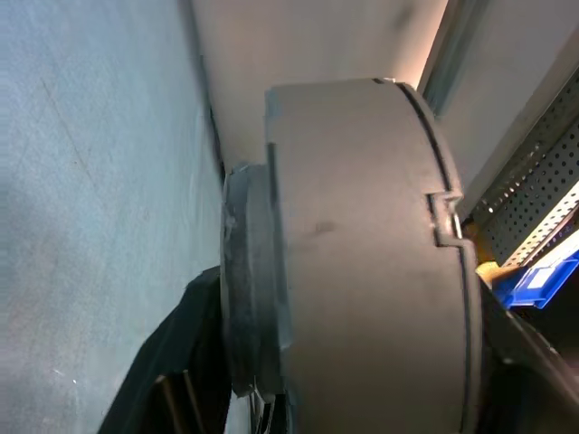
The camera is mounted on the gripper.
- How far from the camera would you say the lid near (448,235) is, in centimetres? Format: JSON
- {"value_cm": 6.4}
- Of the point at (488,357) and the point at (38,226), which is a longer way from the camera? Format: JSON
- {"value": "point at (38,226)"}
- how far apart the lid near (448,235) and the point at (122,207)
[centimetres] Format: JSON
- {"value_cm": 28.0}
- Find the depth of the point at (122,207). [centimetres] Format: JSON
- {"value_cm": 28.9}
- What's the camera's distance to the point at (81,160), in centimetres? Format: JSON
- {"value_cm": 22.8}
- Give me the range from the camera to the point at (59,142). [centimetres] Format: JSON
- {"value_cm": 20.2}
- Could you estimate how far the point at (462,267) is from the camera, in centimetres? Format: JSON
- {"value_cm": 6.3}
